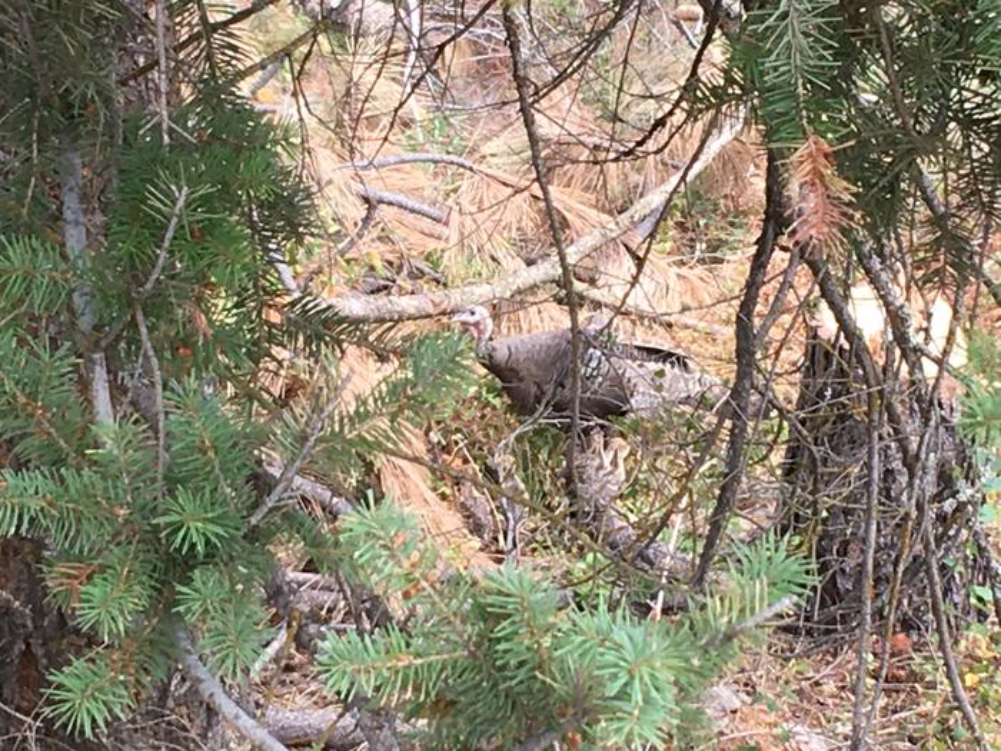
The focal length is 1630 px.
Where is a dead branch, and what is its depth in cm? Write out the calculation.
Position in the image: (744, 369)
Opposite edges: (697, 588), (774, 155)
Span in pixels = sqrt((774 - 697)^2 + (588 - 155)^2) = 440 px
Real span ≈ 76.2 cm
Depth = focal length * real span / span in pixels = 1630 * 76.2 / 440 = 282.3 cm
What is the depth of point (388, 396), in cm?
209.2
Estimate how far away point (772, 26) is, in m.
1.926
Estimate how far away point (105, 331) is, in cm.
214.6
